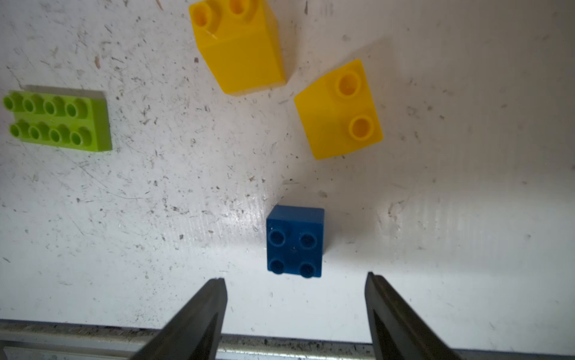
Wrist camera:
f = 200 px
**From the viewpoint of someone facing the lens, which side is the longer lime brick at (57, 120) on when compared to the yellow sloped plastic brick at (336, 109), left or right?
A) right B) left**
A)

**If a grasp were aimed at the exact centre of this view, on which side of the gripper would the longer lime brick at (57, 120) be, left or right?
A) left B) right**
A)

**In a depth map where nearer surfaces are rendered brighter, which of the longer lime brick at (57, 120) or the yellow sloped plastic brick at (336, 109) would appear darker?
A) the longer lime brick B) the yellow sloped plastic brick**
A)

